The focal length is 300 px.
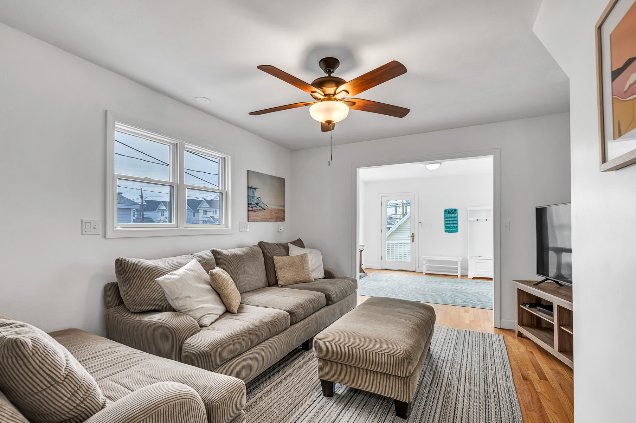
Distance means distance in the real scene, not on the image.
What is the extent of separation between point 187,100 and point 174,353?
2.38 metres

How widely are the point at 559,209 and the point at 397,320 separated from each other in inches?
79.1

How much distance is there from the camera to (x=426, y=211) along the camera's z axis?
7546mm

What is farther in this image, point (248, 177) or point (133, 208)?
point (248, 177)

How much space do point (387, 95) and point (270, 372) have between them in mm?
2735

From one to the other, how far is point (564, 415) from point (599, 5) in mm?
2241

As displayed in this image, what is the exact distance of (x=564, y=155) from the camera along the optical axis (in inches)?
131

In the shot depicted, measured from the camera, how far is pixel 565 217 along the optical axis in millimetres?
2750

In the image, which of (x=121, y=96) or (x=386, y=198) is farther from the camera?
(x=386, y=198)

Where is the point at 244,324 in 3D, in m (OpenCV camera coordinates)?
(-0.55, 0.85, 2.23)

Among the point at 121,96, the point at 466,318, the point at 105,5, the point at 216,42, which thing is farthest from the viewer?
the point at 466,318

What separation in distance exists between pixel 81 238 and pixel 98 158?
640mm

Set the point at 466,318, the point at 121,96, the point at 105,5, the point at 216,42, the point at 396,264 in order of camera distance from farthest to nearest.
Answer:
the point at 396,264 → the point at 466,318 → the point at 121,96 → the point at 216,42 → the point at 105,5

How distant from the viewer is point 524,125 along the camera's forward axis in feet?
11.6

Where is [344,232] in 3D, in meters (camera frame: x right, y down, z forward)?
(0.41, 0.34, 4.54)

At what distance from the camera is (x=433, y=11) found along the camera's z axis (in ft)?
5.92

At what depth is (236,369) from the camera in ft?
6.74

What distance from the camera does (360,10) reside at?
5.89 feet

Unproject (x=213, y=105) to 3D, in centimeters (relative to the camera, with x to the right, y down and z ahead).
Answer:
(-109, -111, 318)

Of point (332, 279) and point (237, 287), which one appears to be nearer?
point (237, 287)

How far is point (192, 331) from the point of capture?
2035 mm

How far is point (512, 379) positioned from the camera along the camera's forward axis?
2288 millimetres

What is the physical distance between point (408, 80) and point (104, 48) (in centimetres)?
235
